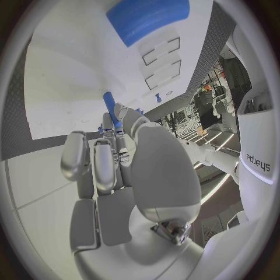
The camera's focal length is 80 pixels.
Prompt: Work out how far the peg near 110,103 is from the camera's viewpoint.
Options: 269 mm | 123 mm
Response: 123 mm

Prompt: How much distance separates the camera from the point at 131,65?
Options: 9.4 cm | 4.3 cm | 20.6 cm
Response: 9.4 cm

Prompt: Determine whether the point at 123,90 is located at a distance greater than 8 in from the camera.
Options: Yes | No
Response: No

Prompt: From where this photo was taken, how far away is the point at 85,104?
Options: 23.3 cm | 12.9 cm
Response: 12.9 cm

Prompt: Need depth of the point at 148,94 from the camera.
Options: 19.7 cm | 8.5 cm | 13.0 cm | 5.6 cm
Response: 19.7 cm

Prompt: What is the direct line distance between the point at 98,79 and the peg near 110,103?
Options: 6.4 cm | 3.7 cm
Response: 3.7 cm

